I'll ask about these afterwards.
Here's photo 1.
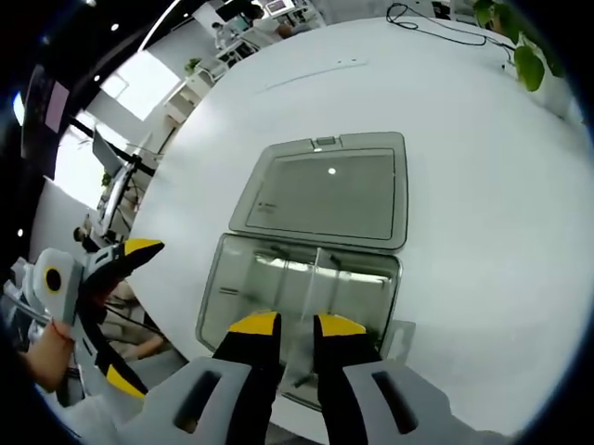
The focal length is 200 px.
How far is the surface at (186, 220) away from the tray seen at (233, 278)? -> About 20.1 centimetres, straight-line.
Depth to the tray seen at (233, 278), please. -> That's 19.4 centimetres.
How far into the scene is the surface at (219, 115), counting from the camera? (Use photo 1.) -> The depth is 46.2 centimetres.
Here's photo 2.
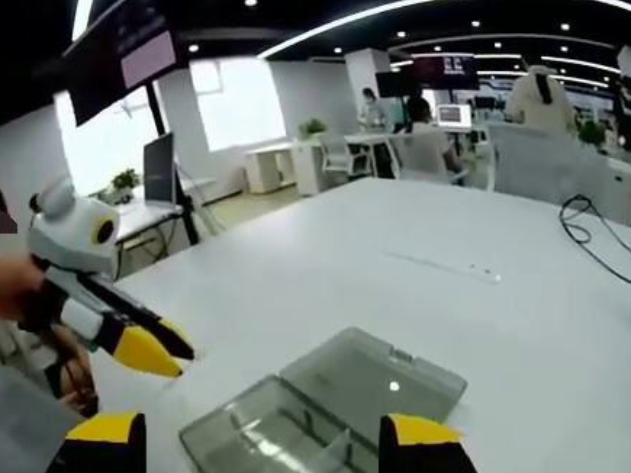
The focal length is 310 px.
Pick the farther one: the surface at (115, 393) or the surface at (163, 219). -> The surface at (163, 219) is further.
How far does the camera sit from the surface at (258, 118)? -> Its depth is about 535.1 centimetres.
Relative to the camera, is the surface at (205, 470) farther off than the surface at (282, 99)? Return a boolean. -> false
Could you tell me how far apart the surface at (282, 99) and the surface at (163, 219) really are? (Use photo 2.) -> Roughly 543.8 centimetres in a straight line.
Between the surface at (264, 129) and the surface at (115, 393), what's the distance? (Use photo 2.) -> Roughly 562.3 centimetres in a straight line.
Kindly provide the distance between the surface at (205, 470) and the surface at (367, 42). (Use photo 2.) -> 653.6 centimetres or so.
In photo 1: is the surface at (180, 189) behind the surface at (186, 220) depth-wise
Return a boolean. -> true
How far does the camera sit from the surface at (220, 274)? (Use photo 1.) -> Estimated at 17.9 centimetres.
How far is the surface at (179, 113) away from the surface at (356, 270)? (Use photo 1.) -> Around 479.1 centimetres, point to point.
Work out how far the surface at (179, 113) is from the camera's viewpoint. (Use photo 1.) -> Its depth is about 322.8 centimetres.
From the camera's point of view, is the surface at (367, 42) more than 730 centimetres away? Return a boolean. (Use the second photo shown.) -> false
